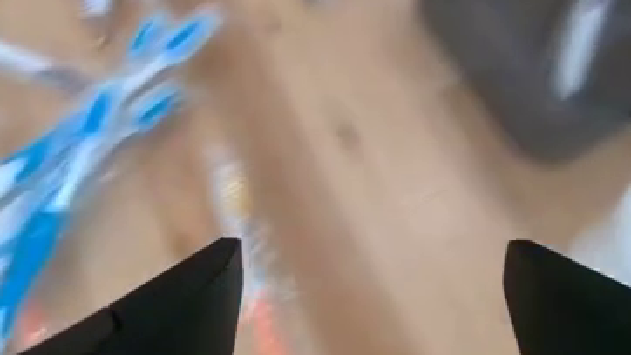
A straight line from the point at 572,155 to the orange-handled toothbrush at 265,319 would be 16.4cm long.
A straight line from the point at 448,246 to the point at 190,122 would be 14.2cm long.
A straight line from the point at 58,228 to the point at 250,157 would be 9.5cm long.
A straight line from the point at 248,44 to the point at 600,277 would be 24.5cm long.
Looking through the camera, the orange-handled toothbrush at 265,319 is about 26.1cm away.
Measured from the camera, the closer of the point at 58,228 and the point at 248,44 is the point at 58,228.
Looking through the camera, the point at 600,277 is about 8.7cm away.
